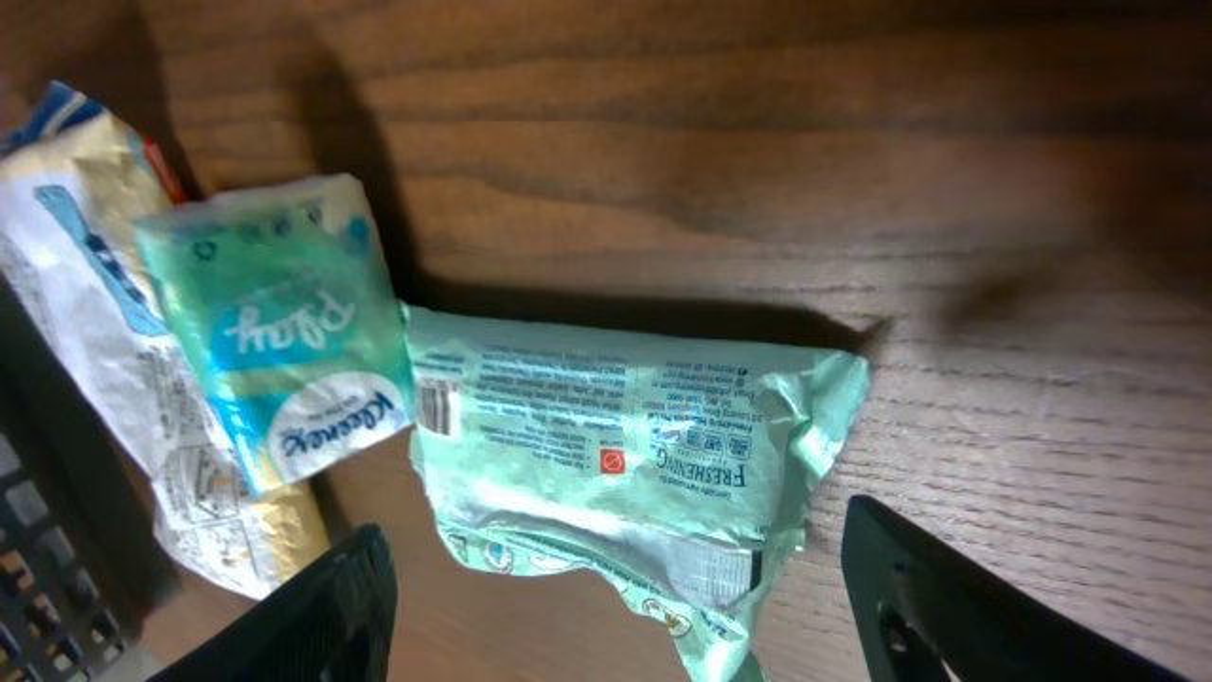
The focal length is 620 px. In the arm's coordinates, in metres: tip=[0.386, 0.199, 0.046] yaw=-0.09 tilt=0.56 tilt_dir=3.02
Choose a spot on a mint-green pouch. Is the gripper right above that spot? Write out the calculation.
Mint-green pouch: at (625, 453)
Spot straight below the gripper: (683, 467)
Error right in the picture ≈ -0.014 m
Error up in the picture ≈ -0.002 m
Picture right, in the arm's axes = (cos(yaw), sin(yaw)) = (cos(-0.09), sin(-0.09)) = (0.996, -0.090)
Picture up, in the arm's axes = (-sin(yaw), cos(yaw)) = (0.090, 0.996)
Move = error right × picture right + error up × picture up = -0.014 × (0.996, -0.090) + (-0.002) × (0.090, 0.996) = (-0.014, -0.001) m
Goal = tip + move = (0.386, 0.199) + (-0.014, -0.001) = (0.372, 0.198) m
Length of the move = √((-0.014)² + (-0.001)²) = 0.014 m
Lined up (within 0.02 m)? 0.014 < 0.02, so yes
